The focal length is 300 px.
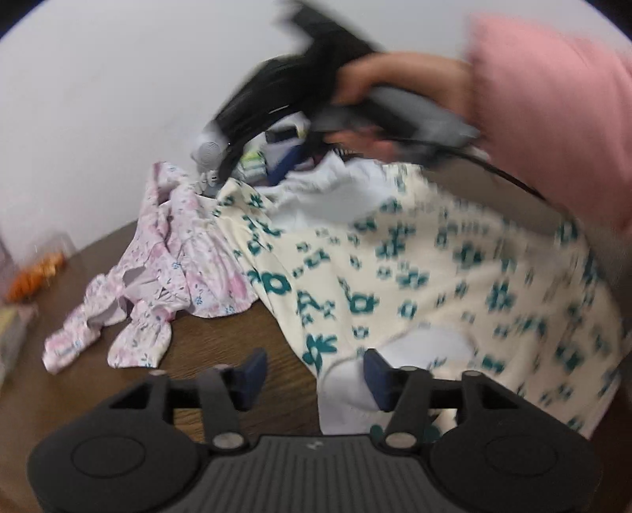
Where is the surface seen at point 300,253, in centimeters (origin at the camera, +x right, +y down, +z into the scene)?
(-1.6, -3.3, 29.9)

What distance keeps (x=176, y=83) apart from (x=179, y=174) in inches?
13.02

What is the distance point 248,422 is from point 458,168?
0.529 metres

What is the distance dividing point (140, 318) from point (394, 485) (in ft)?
0.943

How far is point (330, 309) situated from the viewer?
23.0 centimetres

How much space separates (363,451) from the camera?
0.056m

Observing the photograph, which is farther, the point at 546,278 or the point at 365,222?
the point at 365,222

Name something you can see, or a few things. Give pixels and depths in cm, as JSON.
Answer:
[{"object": "pink floral garment", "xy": [186, 268], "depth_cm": 30.3}, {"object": "brown table", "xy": [221, 336], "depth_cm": 25.1}]

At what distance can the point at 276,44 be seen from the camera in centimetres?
47.7

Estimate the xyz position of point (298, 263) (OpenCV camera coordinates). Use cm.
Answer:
(-1.8, -2.1, 28.6)

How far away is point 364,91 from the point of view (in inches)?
6.34

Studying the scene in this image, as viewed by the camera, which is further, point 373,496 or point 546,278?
point 546,278

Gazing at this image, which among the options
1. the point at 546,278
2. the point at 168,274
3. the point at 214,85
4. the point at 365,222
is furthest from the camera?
the point at 214,85

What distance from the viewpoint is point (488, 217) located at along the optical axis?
0.324m

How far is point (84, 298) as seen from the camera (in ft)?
1.148

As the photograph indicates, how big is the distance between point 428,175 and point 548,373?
0.396m

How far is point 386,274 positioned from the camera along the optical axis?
0.879 ft

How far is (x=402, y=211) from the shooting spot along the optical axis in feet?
1.165
